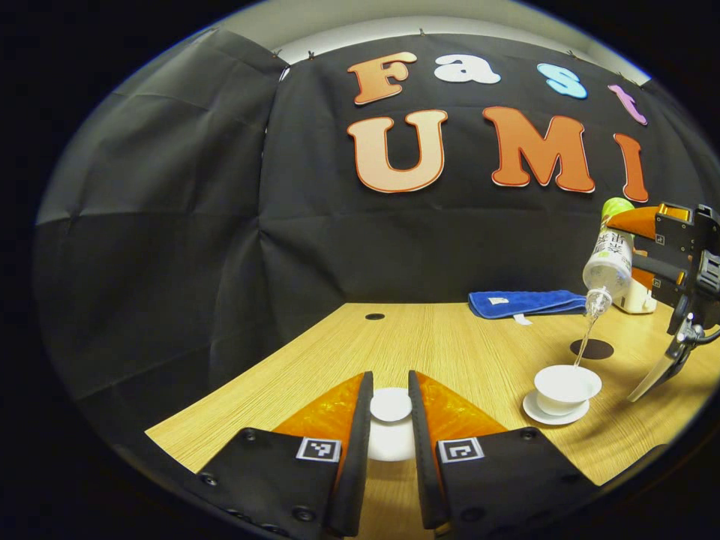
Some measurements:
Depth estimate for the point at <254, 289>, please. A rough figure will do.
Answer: Maybe 678 millimeters.
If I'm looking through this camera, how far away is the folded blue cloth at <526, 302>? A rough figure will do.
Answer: I'd estimate 547 millimeters.
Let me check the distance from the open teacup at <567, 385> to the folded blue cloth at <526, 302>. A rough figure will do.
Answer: That's roughly 463 millimeters.
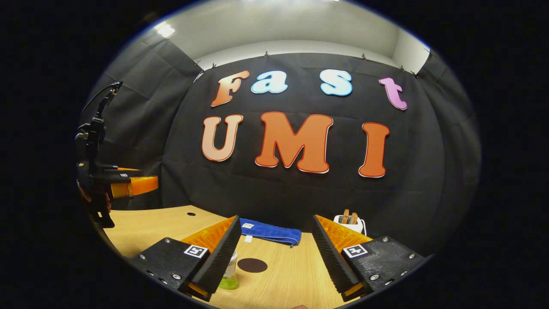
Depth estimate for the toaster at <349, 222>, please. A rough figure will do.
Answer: Maybe 415 millimeters.
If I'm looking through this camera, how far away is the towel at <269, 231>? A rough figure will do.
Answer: I'd estimate 527 millimeters.
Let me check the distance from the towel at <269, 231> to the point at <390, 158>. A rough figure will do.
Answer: That's roughly 671 millimeters.
